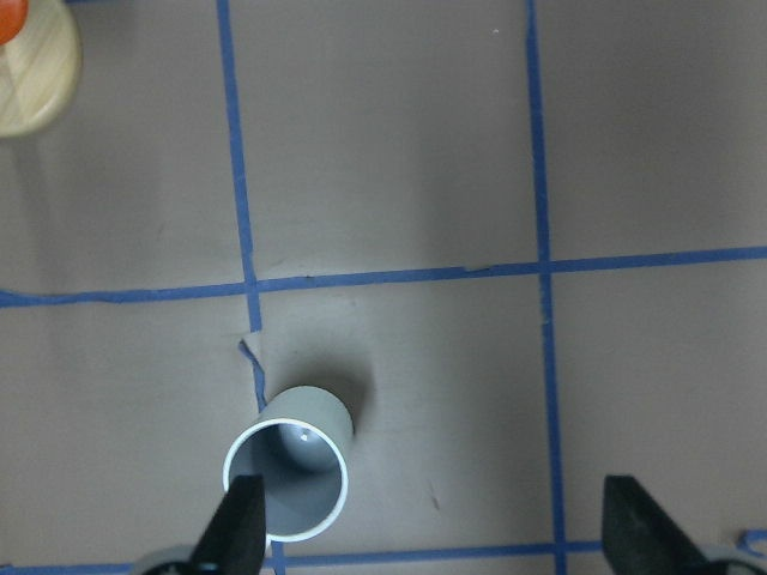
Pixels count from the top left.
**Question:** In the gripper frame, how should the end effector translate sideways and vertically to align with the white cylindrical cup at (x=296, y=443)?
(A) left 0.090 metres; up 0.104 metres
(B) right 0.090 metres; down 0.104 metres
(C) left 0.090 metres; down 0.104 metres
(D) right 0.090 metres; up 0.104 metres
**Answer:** C

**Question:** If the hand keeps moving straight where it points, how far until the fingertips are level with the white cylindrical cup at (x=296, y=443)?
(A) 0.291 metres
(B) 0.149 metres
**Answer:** A

